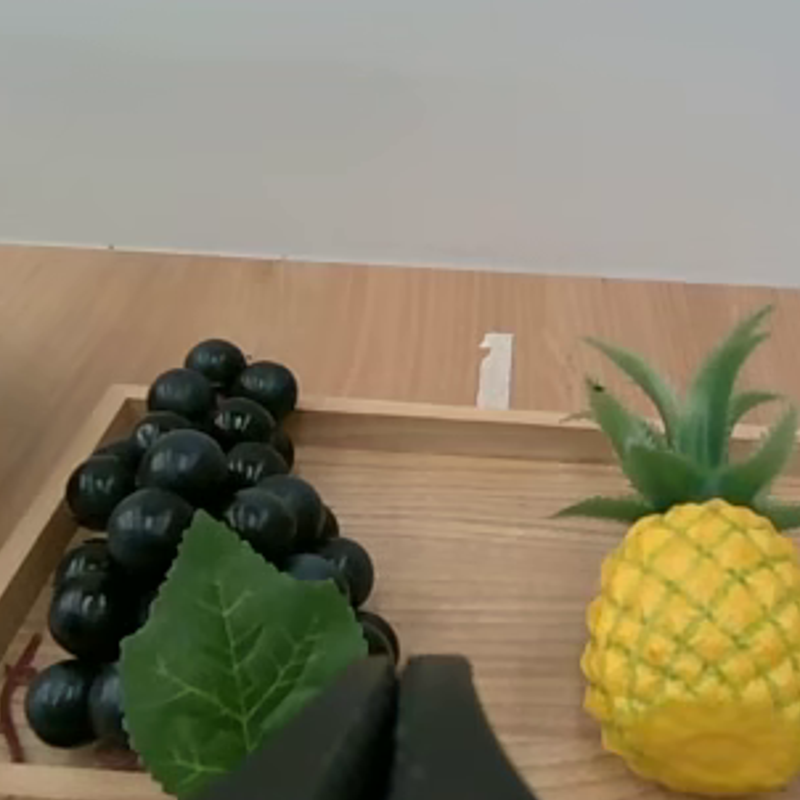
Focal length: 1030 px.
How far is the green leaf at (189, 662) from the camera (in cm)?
20.6
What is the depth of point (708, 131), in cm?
44.9
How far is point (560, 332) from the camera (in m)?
0.445
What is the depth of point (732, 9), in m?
0.419
